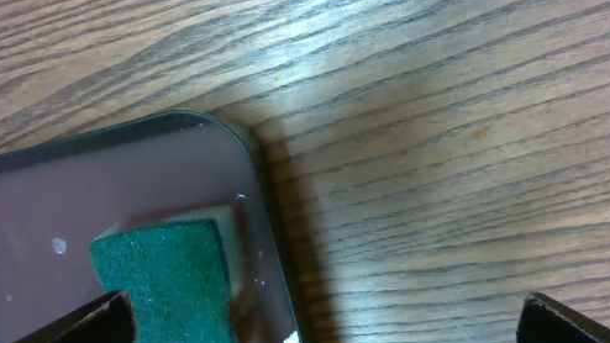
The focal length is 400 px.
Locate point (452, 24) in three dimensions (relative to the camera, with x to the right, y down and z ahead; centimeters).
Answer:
(5.9, -5.9, 15.6)

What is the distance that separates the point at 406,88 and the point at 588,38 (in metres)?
0.073

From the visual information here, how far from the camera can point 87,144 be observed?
18.5 cm

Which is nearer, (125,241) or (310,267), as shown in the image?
(125,241)

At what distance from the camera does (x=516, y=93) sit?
15.9cm

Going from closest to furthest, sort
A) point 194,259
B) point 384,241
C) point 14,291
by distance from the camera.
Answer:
point 194,259, point 384,241, point 14,291

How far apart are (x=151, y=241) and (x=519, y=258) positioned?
158mm

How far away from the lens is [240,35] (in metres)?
0.168

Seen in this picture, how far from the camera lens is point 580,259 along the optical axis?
172mm

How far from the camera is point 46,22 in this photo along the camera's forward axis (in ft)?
0.582

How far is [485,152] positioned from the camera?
0.547 ft

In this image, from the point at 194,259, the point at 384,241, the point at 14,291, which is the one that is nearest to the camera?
the point at 194,259

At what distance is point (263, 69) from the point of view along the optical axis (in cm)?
17.0

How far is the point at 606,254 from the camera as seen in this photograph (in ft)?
0.559

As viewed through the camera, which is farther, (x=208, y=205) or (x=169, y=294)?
(x=208, y=205)

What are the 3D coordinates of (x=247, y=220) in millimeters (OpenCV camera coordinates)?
(-26, 22, 184)

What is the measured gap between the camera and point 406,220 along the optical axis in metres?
0.178

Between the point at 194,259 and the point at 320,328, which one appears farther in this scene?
the point at 320,328

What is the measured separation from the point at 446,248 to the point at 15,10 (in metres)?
0.217

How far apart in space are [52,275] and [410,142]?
186 millimetres

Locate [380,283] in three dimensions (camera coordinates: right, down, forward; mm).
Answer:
(36, 52, 187)

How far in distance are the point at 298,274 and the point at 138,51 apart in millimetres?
123

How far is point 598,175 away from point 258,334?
0.165 m
